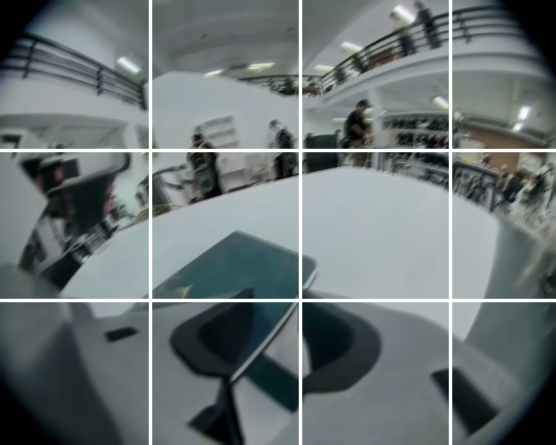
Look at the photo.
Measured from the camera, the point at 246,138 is ten feet away.
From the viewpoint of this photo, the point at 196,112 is eight feet away.
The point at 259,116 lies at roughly ten feet from the camera.
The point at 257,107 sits nine feet from the camera.
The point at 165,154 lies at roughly nine feet from the camera.
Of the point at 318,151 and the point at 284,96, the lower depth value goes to the point at 318,151.
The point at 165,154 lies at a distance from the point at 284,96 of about eleven feet.
